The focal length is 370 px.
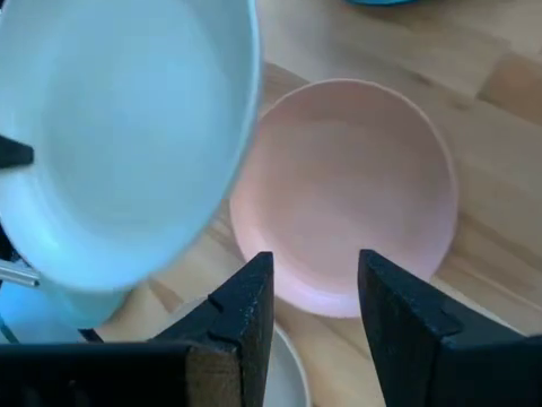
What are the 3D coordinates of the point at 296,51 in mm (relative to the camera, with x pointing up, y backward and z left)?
(145, -348, -25)

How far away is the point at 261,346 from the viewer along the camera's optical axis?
0.077 metres

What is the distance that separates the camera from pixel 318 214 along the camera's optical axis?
0.337m

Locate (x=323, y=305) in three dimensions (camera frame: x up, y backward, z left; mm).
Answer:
(-88, -314, -46)

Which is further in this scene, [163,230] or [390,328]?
[163,230]

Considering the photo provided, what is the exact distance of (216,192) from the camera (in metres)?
0.164

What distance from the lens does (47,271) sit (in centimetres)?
20.2

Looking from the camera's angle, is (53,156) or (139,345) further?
(53,156)

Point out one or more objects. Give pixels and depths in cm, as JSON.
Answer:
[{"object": "pink plate", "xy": [349, 198], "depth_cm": 32.3}]

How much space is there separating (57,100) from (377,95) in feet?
0.769

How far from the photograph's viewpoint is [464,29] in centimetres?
27.8

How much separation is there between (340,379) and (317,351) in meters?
0.031

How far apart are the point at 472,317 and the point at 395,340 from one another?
0.018 m

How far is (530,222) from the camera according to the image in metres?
0.257

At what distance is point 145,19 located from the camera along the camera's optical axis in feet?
0.659

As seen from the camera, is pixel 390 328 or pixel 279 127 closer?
pixel 390 328

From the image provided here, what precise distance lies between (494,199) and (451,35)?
13.2 cm

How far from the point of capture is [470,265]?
27.6 cm
